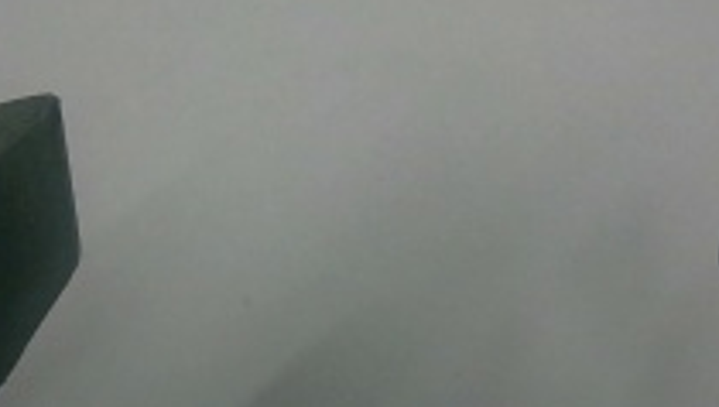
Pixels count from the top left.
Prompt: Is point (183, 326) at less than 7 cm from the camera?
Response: nope

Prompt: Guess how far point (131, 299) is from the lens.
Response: It's roughly 13.6 cm from the lens.

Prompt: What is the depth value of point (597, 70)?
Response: That's 16.2 cm.

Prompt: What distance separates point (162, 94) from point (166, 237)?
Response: About 3.7 cm apart.

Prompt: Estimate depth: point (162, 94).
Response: Close to 16.3 cm.

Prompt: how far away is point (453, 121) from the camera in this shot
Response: That's 15.6 cm.

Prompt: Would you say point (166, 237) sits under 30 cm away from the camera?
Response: yep

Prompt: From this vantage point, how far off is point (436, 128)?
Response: 15.5 cm from the camera.

